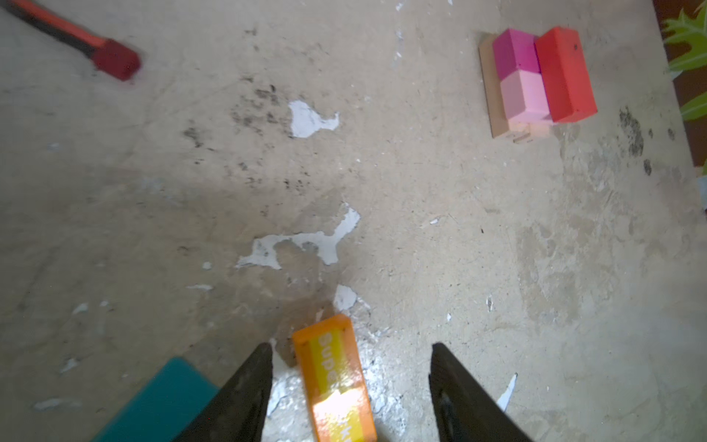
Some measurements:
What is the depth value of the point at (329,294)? The depth is 13.7 centimeters.
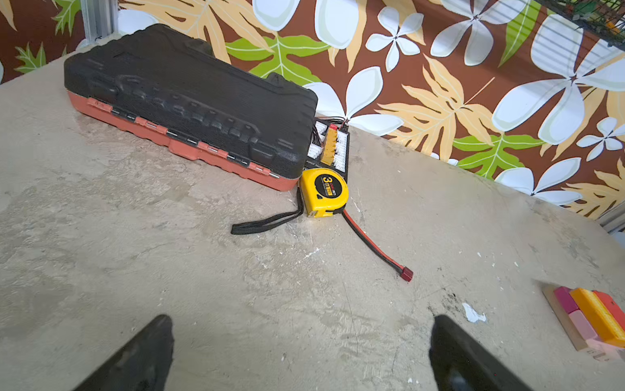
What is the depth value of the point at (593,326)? The depth is 34.6 centimeters.
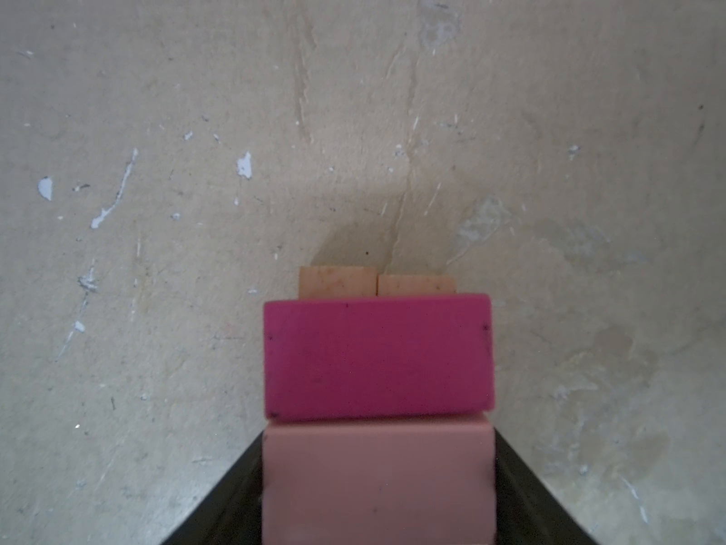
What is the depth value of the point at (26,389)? The depth is 11.3 centimeters.
